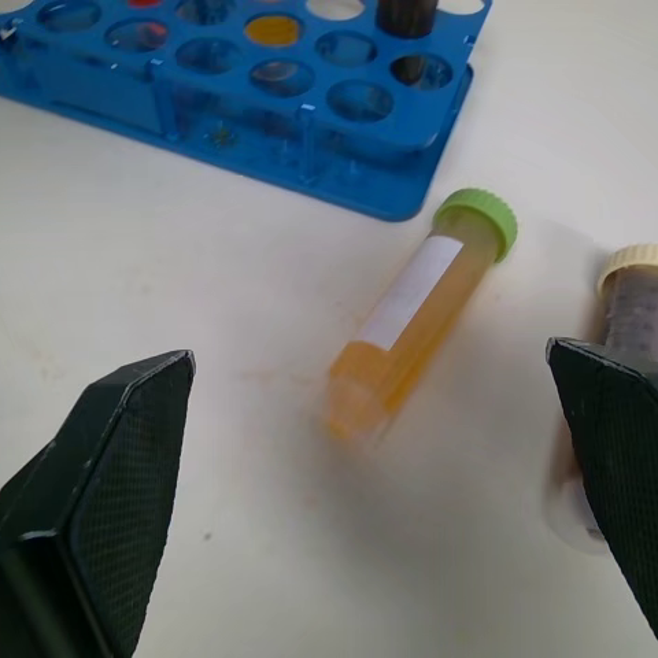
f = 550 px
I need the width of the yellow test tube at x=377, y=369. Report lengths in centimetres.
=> 2.7cm
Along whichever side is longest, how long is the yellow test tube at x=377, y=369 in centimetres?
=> 11.6cm
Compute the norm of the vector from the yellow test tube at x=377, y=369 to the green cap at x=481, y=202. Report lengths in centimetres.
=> 8.8cm
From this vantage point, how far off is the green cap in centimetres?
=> 22.1cm
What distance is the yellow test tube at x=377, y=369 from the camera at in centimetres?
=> 18.5cm
